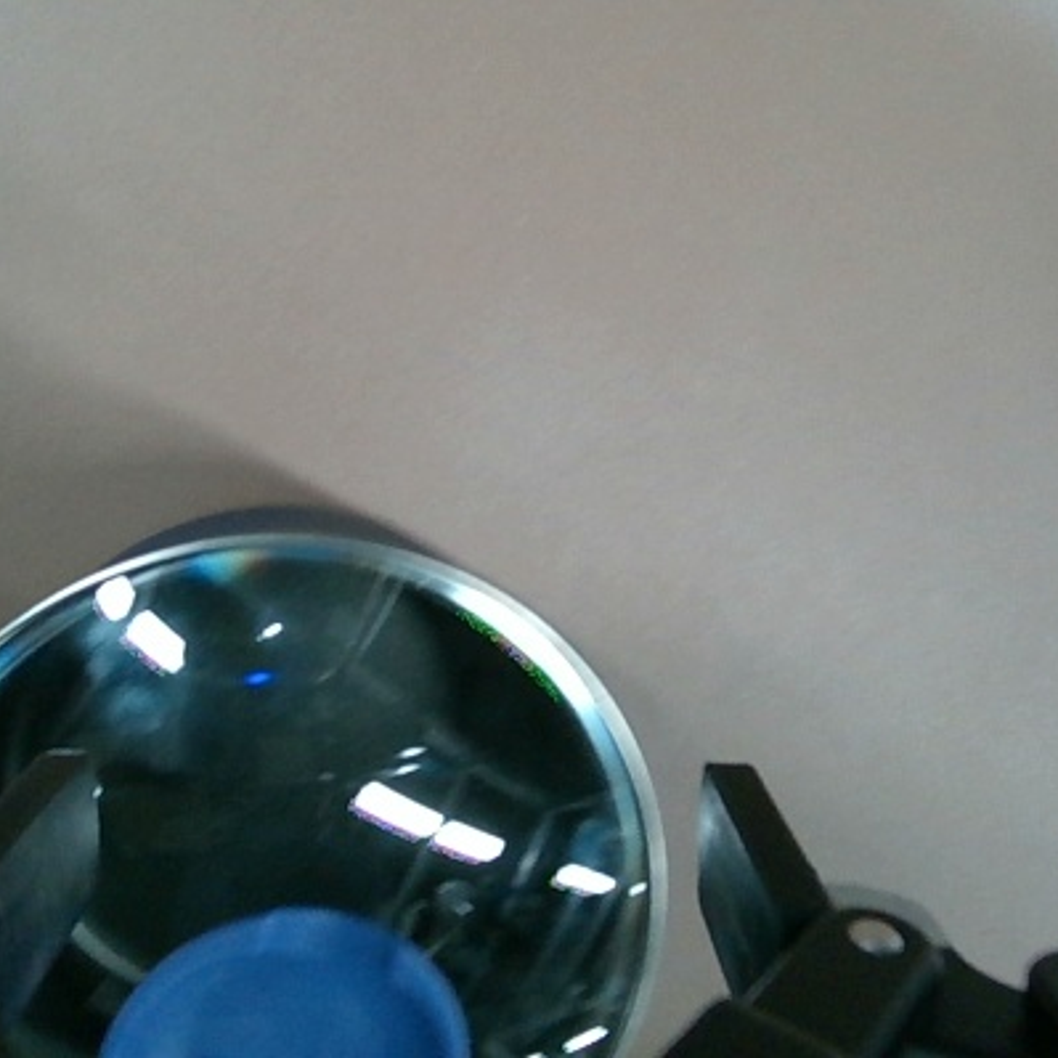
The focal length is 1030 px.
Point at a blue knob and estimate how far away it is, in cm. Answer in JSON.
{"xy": [282, 995], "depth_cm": 16.1}
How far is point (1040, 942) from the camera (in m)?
0.352
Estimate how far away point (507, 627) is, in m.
0.207
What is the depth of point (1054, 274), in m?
0.332
